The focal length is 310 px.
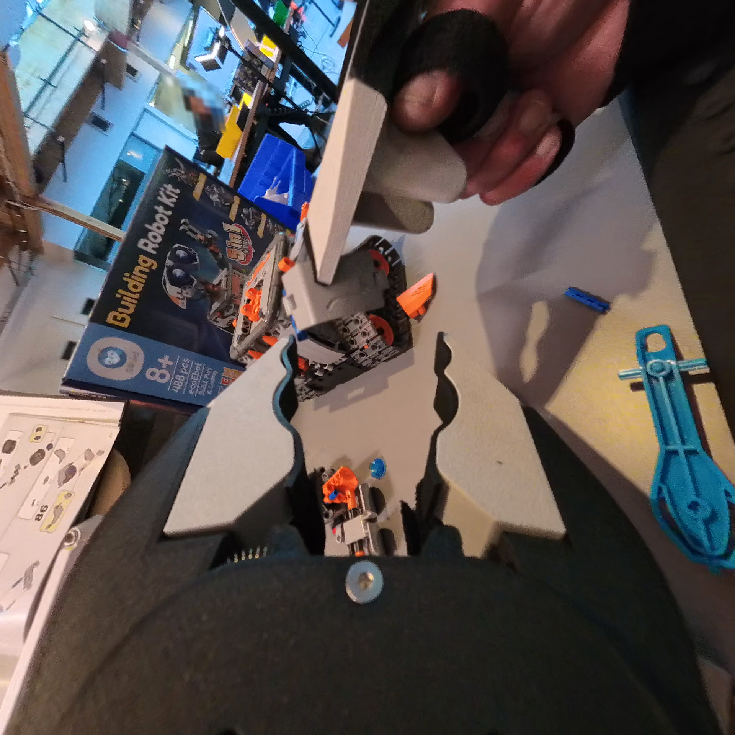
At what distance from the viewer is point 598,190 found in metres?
0.186

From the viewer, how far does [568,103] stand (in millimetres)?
148

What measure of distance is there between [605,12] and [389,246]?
20.2 cm

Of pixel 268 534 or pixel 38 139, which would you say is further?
pixel 38 139

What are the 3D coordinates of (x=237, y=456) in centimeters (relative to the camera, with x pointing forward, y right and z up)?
(7.5, -3.1, -2.2)

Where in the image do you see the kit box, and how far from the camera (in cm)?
(171, 286), 36.1 cm

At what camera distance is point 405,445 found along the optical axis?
24.4 centimetres

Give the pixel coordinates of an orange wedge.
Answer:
(417, 294)

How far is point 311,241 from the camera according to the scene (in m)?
0.123

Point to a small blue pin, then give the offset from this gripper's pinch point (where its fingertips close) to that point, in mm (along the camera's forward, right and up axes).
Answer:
(586, 299), offset (18, 120, 22)

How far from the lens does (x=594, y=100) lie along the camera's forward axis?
0.488 ft

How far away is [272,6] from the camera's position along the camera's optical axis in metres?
4.185

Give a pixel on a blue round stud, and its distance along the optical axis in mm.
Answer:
[377,467], 252 mm

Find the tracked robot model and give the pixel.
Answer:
(358, 318)

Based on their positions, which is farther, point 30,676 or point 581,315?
point 30,676

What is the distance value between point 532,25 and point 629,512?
0.679 feet

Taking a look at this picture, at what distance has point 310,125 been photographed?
2.762m

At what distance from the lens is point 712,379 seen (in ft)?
0.421

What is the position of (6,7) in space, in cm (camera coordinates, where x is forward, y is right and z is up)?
(272.0, -318.2, 317.6)

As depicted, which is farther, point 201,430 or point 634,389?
point 634,389

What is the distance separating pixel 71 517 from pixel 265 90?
3195 mm

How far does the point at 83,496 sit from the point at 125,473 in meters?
0.034
